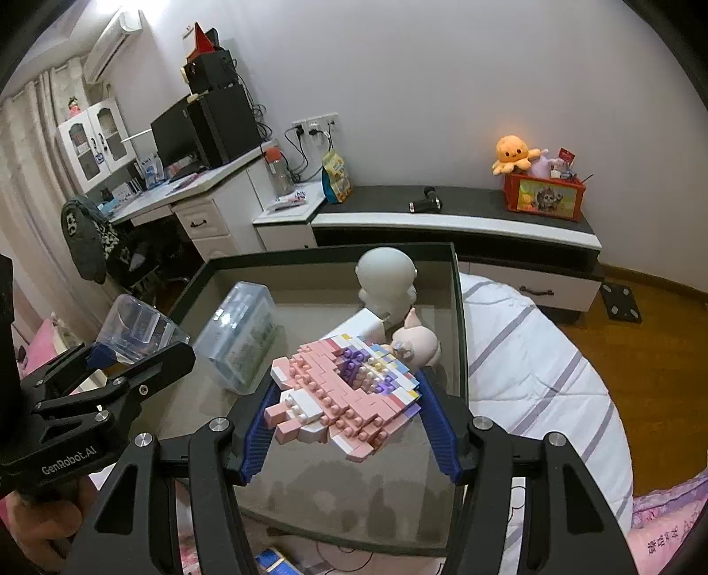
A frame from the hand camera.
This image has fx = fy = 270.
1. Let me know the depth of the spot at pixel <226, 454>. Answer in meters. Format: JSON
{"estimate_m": 0.063}
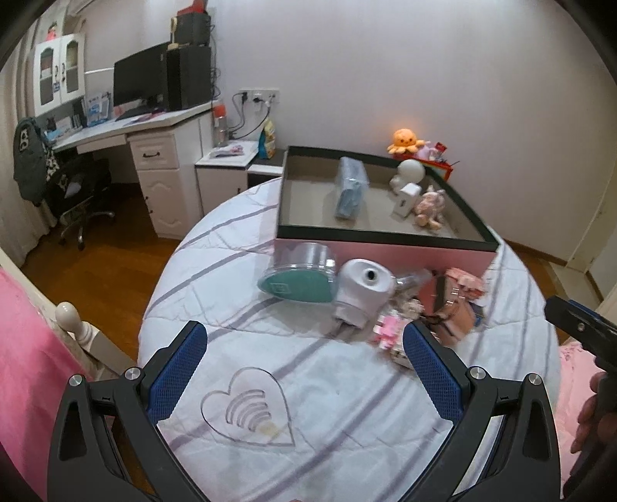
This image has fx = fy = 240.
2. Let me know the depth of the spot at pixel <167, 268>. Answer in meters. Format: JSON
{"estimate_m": 0.229}
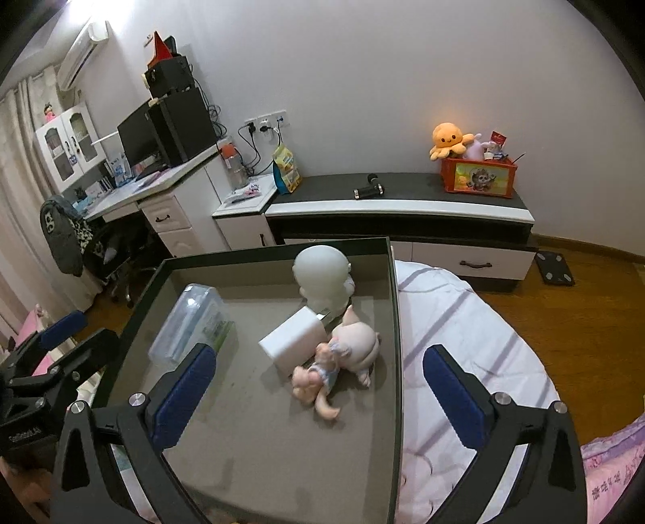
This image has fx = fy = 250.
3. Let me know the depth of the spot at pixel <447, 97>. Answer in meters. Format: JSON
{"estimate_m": 0.752}
